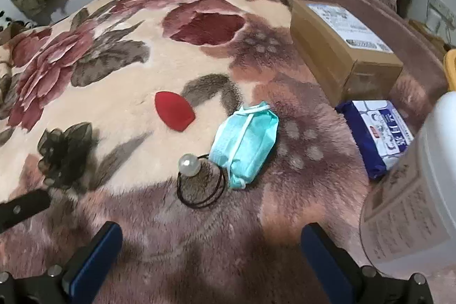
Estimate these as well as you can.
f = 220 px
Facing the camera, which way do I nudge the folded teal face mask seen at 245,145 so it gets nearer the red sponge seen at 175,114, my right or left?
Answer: right
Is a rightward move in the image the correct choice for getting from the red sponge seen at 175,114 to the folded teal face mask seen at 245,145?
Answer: yes
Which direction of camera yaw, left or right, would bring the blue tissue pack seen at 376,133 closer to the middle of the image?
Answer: right
